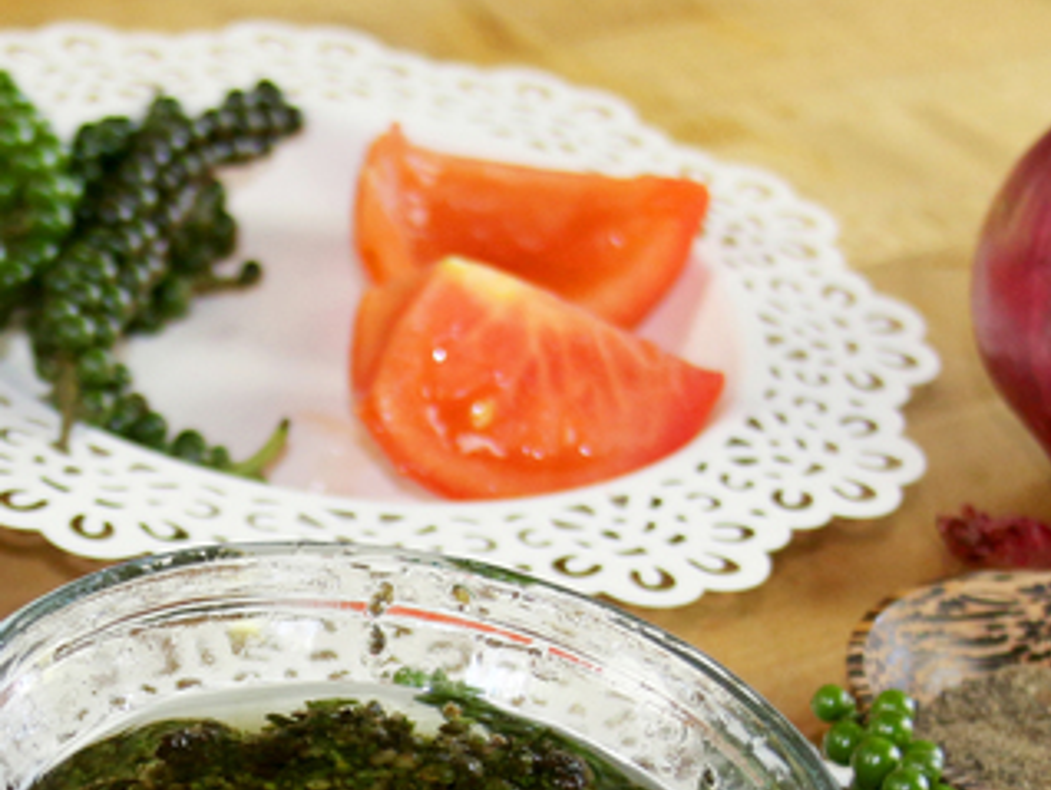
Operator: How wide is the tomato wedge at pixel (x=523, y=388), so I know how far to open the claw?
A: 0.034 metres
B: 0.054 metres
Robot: A
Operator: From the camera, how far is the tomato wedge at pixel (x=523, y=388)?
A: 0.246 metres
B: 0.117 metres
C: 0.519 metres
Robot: C
